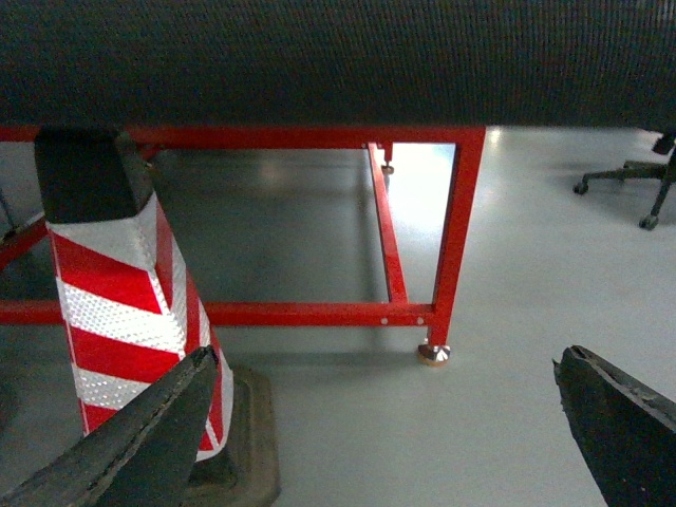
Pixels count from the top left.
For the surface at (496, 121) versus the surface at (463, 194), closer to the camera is the surface at (496, 121).
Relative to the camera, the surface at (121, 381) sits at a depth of 0.588 m.
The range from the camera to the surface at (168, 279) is 0.587 m.
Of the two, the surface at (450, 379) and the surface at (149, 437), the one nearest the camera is the surface at (149, 437).
